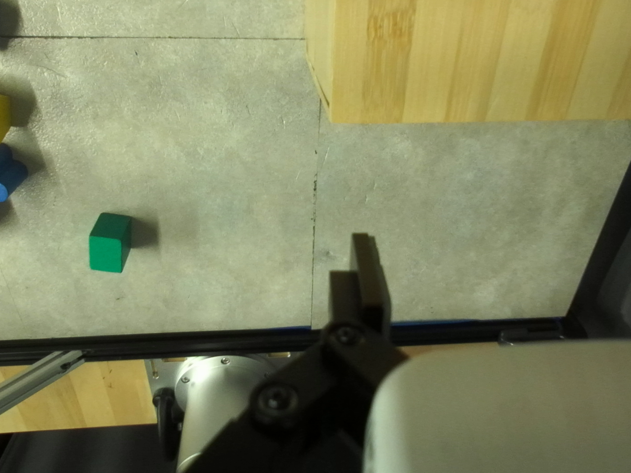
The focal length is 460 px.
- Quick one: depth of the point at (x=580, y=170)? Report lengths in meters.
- 0.458 m
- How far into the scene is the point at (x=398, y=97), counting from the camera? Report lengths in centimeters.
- 23.5 cm
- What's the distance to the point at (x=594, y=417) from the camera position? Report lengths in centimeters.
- 6.8 cm
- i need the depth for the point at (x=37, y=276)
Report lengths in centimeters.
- 45.7 cm
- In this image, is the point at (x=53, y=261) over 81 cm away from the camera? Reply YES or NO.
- NO
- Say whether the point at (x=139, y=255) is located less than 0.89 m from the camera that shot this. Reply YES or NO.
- YES
